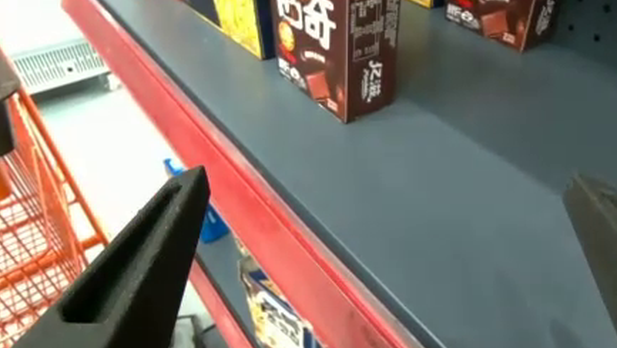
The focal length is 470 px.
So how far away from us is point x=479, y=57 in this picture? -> 15.8 in
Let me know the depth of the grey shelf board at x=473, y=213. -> 10.6 in
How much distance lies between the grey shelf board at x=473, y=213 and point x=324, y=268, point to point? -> 3.7 in
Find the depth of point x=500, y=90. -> 14.2 in
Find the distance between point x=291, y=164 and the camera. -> 12.4 in
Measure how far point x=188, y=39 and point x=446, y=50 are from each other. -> 9.2 in
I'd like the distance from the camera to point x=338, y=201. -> 11.3 in
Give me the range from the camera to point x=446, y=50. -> 16.3 in
